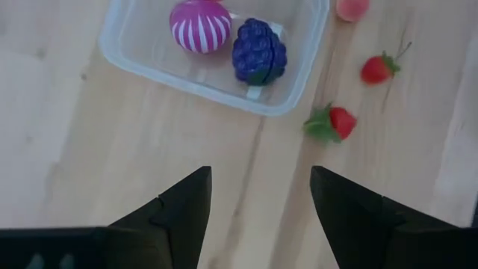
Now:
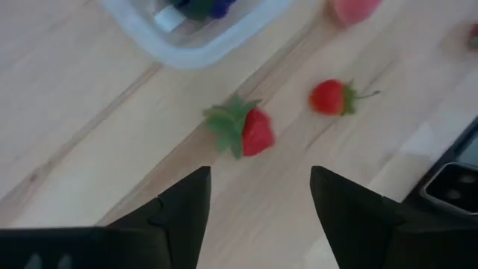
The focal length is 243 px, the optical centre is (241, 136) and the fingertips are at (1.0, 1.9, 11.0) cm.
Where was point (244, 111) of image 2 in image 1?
[326, 113]
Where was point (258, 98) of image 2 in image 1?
[330, 100]
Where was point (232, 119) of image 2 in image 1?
[321, 123]
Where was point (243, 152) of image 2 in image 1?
[341, 137]
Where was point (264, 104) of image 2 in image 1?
[335, 100]
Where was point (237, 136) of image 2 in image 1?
[331, 130]
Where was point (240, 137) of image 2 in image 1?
[333, 129]
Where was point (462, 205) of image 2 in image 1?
out of view
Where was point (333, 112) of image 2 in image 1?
[385, 77]
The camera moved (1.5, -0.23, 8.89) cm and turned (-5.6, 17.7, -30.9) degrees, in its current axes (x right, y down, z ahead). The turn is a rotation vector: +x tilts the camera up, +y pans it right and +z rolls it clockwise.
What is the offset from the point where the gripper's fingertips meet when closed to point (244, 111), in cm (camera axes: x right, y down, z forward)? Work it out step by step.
In image 1: (326, 113)
Lens distortion: small, but the point shifts too little to triangulate reliably
Depth by eye: about 15.3 cm
Right of the camera = (x - centre x) * depth / focal length = (244 - 241) * 15.3 / 243 = 0.2 cm
Down from the camera = (y - centre y) * depth / focal length = (111 - 136) * 15.3 / 243 = -1.6 cm
Offset = (right, down, depth) - fingertips = (0.2, -1.6, 15.3) - (1.0, 1.9, 11.0) = (-0.8, -3.5, 4.3) cm
Is that point where the fingertips would close? no
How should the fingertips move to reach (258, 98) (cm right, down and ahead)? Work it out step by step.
In image 1: (330, 100)
Lens distortion: small, but the point shifts too little to triangulate reliably
Depth by eye: about 17.2 cm
Right of the camera = (x - centre x) * depth / focal length = (258 - 241) * 17.2 / 243 = 1.2 cm
Down from the camera = (y - centre y) * depth / focal length = (98 - 136) * 17.2 / 243 = -2.7 cm
Offset = (right, down, depth) - fingertips = (1.2, -2.7, 17.2) - (1.0, 1.9, 11.0) = (0.2, -4.6, 6.2) cm
Is that point where the fingertips would close? no
